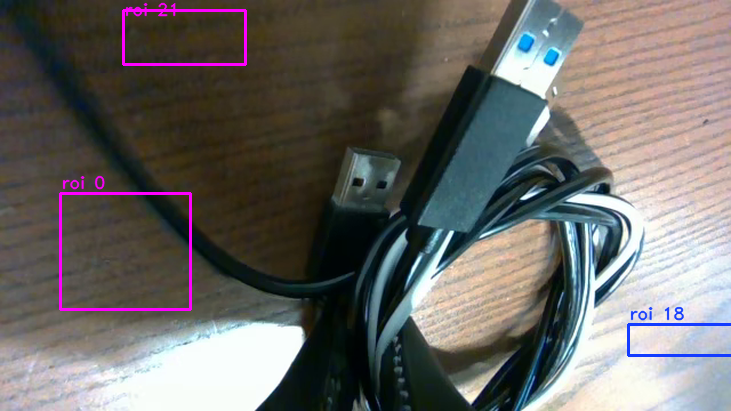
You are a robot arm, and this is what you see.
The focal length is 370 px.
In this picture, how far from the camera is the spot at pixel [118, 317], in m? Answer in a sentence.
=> The distance from the camera to the spot at pixel [118, 317] comes out to 0.081 m.
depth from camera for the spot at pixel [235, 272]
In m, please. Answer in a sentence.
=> The image puts the spot at pixel [235, 272] at a depth of 0.085 m.
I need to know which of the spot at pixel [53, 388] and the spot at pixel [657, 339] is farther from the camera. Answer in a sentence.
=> Of the spot at pixel [53, 388] and the spot at pixel [657, 339], the one farther from the camera is the spot at pixel [657, 339].
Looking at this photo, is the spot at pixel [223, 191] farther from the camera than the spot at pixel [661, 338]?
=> No.
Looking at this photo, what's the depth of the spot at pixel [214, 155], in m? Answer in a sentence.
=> The spot at pixel [214, 155] appears at a camera distance of 0.076 m.
